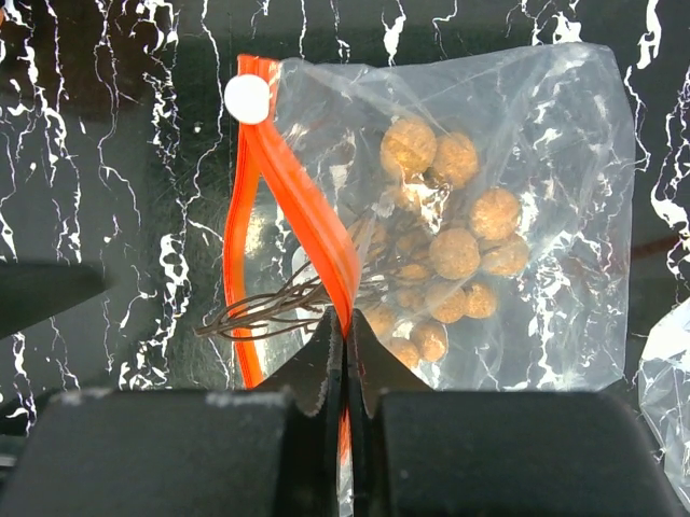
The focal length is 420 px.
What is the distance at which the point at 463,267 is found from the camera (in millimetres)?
317

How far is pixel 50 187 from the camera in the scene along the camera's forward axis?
364 mm

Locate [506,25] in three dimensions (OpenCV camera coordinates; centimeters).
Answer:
(11.3, -17.2, 30.1)

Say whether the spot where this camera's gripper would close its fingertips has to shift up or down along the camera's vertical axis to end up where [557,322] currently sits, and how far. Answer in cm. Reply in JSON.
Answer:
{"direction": "down", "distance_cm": 2.7}

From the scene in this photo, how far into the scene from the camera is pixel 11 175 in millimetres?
367

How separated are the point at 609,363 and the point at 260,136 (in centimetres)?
31.6

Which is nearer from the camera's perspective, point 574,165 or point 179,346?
point 574,165

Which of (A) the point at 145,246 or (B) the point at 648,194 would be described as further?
(A) the point at 145,246

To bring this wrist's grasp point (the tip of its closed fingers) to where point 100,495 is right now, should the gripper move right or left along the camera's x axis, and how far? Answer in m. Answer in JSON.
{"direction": "left", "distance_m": 0.016}

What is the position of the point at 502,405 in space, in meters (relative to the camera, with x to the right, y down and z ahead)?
(0.012, 0.011, 0.033)

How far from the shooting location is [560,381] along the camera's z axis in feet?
1.085

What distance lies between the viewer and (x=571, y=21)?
11.64 inches

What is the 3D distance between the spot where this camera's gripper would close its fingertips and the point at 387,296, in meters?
0.179

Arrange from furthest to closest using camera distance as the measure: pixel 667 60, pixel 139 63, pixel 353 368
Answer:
pixel 139 63, pixel 667 60, pixel 353 368

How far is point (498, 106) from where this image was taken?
305mm

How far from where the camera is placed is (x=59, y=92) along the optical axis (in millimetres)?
351

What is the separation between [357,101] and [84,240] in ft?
0.867

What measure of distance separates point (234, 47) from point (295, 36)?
0.050 m

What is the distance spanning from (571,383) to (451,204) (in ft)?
0.563

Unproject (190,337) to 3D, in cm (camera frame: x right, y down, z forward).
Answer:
(-13.9, 6.5, 36.8)

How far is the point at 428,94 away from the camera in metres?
0.311

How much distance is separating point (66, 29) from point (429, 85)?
299mm

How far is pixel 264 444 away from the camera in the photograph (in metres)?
0.033

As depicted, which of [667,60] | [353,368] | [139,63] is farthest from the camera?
[139,63]

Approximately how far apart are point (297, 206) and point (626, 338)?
0.309 metres

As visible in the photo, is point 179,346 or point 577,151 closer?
point 577,151

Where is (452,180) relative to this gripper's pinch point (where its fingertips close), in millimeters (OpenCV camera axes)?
(77, -80, 160)
